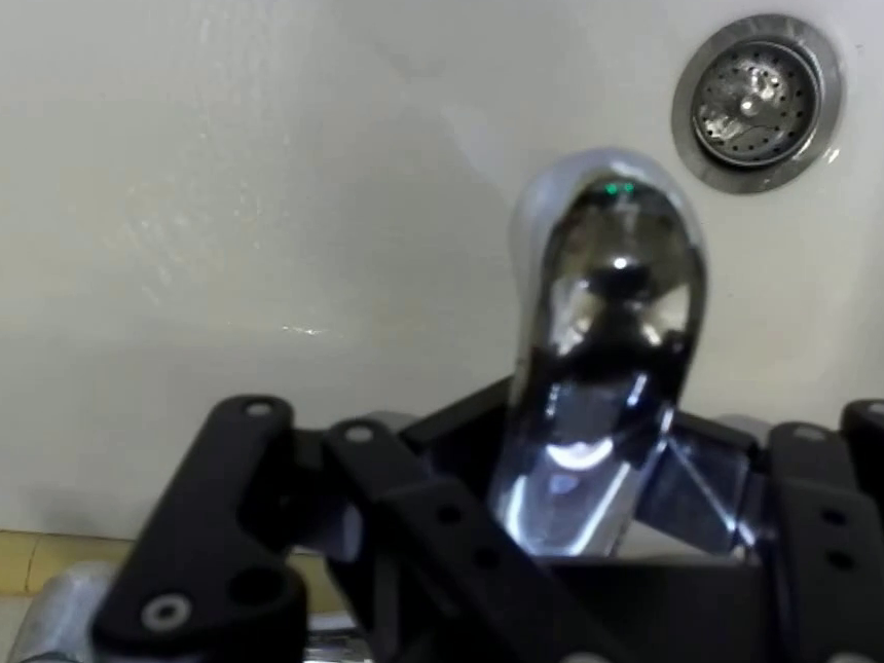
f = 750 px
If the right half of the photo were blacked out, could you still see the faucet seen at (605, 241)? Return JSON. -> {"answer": "no"}
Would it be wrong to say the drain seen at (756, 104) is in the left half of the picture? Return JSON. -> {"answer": "yes"}
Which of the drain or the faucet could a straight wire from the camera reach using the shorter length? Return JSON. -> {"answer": "the faucet"}
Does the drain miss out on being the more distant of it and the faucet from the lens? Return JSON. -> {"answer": "no"}
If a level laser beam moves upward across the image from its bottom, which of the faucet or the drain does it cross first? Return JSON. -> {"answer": "the faucet"}
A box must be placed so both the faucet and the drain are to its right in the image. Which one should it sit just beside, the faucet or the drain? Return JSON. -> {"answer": "the faucet"}
